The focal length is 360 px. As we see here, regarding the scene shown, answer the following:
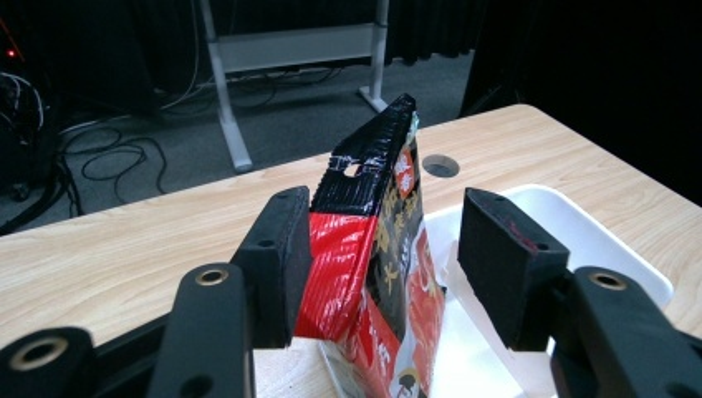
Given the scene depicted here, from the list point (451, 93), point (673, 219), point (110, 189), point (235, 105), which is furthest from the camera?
point (451, 93)

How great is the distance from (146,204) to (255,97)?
162.9 centimetres

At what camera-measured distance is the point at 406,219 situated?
0.778 feet

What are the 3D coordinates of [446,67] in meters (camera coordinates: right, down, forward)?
(0.620, -0.866, 2.348)

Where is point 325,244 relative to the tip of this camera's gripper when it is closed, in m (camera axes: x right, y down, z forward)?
(-0.019, 0.009, 0.015)

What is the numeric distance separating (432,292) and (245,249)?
0.719 feet

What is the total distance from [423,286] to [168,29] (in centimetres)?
189.3

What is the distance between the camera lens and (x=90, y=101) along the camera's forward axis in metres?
1.580

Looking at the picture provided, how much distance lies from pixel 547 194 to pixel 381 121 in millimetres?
198

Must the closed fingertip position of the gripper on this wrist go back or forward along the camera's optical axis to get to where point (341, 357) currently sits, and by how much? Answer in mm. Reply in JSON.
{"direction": "forward", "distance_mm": 30}

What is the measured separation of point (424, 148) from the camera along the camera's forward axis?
506 mm

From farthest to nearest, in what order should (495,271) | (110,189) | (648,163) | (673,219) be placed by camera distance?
1. (110,189)
2. (648,163)
3. (673,219)
4. (495,271)

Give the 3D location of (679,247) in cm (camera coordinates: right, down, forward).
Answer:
(36.3, 5.3, 39.4)

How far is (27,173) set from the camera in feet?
4.038

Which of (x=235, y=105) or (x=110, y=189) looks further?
(x=235, y=105)

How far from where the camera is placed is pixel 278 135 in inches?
65.28

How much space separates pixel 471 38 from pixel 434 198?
2.425m

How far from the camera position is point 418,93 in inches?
80.47

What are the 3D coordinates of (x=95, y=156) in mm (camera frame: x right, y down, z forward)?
(-1065, -178, 1481)

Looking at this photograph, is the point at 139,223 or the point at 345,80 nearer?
the point at 139,223

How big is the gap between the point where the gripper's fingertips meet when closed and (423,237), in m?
0.164

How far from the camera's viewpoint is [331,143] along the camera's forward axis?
1639mm

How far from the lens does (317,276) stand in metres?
0.112

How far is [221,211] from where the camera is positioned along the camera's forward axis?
0.399 m

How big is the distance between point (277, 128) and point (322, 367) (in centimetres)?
153.0

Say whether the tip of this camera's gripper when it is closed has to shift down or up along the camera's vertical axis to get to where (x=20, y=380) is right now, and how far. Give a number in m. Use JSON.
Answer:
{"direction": "down", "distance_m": 0.016}

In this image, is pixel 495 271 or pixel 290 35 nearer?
pixel 495 271
